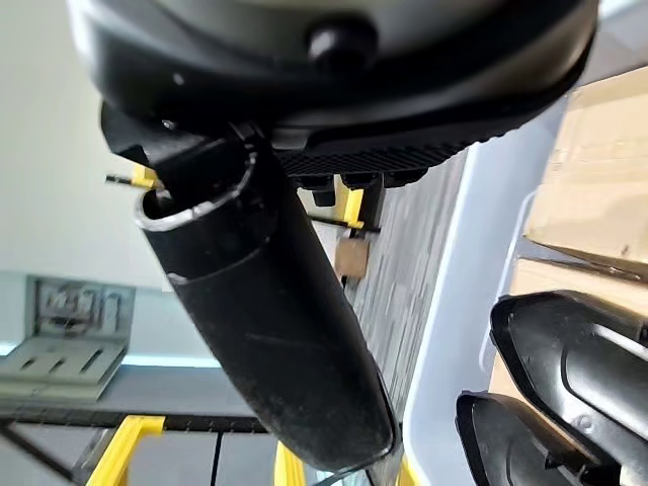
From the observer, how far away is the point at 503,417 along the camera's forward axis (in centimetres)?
33.7

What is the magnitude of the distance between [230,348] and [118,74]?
0.177 ft

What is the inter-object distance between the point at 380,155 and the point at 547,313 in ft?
1.035

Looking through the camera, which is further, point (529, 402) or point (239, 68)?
point (529, 402)

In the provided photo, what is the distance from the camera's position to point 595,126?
31.5 centimetres

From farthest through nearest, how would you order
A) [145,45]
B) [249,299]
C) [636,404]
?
[636,404], [249,299], [145,45]

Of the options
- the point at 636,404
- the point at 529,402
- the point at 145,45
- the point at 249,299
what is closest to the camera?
the point at 145,45

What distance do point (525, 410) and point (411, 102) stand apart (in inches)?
15.61

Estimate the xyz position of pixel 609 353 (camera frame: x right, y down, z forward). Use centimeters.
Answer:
(23.5, 8.2, 24.5)

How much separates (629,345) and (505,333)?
0.110 meters

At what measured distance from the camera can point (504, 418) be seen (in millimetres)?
335

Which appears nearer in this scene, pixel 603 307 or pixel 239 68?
pixel 239 68

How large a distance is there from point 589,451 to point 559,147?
0.310m

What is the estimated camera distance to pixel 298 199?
2.55 inches

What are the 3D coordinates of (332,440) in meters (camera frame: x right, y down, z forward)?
(0.003, 0.050, 0.081)

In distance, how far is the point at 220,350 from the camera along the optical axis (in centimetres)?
6.9

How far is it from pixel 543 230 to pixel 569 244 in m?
0.035

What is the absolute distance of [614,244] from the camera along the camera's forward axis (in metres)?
0.275

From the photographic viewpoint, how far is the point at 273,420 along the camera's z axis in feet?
0.256

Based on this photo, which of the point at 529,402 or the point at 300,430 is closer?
the point at 300,430

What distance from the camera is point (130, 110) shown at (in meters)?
0.051

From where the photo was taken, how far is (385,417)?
86 millimetres

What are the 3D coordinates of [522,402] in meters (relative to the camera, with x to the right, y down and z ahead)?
(0.225, 0.167, 0.339)
